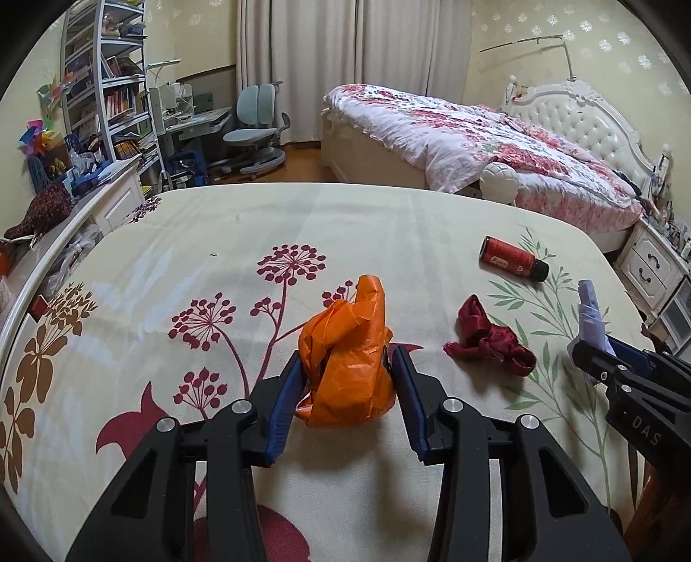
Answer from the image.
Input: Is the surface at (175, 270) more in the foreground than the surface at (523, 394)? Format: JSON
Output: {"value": false}
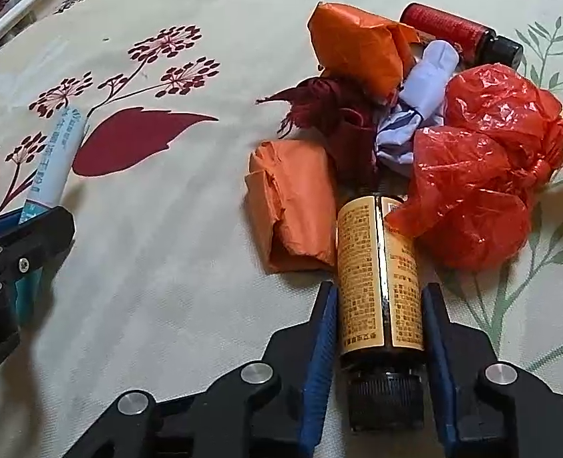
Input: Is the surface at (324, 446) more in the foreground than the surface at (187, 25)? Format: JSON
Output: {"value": true}
